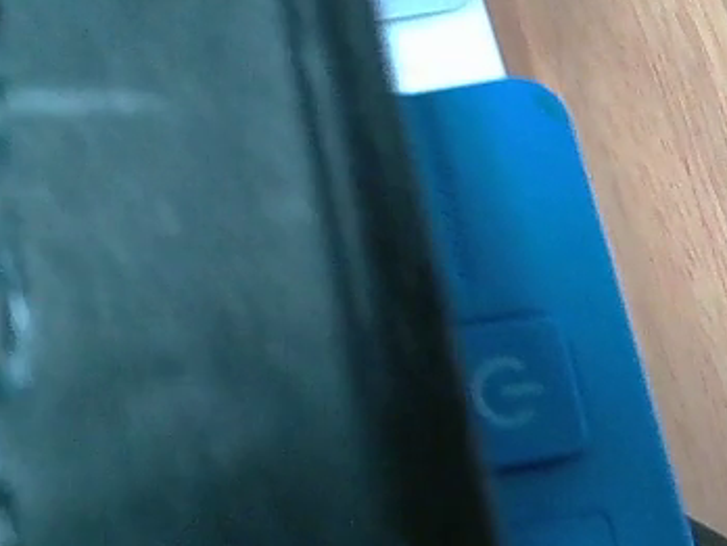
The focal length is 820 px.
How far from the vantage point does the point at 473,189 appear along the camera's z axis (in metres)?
0.076

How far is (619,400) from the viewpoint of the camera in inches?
2.87

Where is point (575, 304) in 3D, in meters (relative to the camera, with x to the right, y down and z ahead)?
(0.018, 0.003, 0.075)

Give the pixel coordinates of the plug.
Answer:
(15, 306)

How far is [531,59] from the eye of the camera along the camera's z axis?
183 mm

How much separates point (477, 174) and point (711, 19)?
0.456 feet

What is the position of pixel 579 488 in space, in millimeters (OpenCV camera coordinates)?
(18, 18, 70)

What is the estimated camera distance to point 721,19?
0.190m

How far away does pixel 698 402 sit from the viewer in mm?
167

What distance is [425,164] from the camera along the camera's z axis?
76 mm

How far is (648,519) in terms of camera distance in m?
0.070

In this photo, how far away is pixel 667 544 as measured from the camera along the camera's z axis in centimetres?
7.0

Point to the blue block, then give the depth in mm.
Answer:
(537, 452), 70 mm

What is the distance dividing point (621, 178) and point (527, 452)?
0.394ft

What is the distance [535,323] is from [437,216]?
0.041ft
